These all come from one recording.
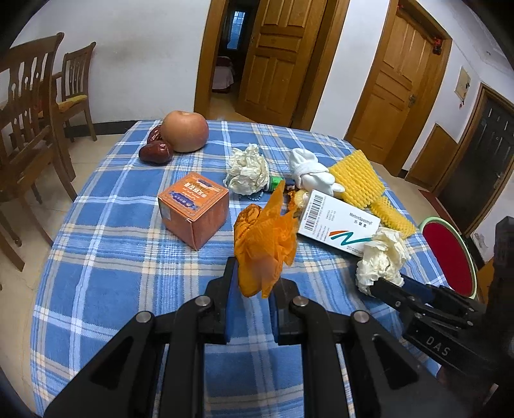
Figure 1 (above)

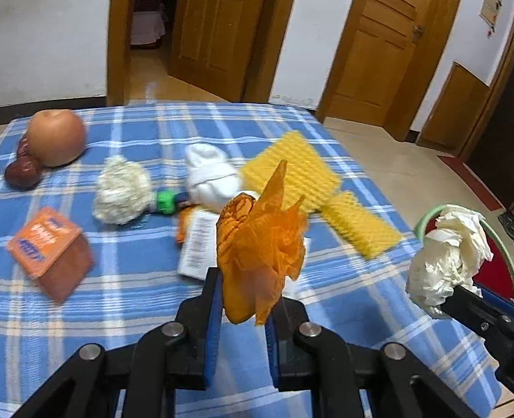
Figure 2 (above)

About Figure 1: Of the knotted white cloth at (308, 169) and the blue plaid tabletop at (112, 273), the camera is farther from the knotted white cloth.
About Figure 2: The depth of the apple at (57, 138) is 231 millimetres.
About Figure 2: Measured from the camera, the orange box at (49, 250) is 143 millimetres away.
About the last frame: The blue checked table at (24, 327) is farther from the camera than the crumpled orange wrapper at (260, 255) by 46 millimetres.
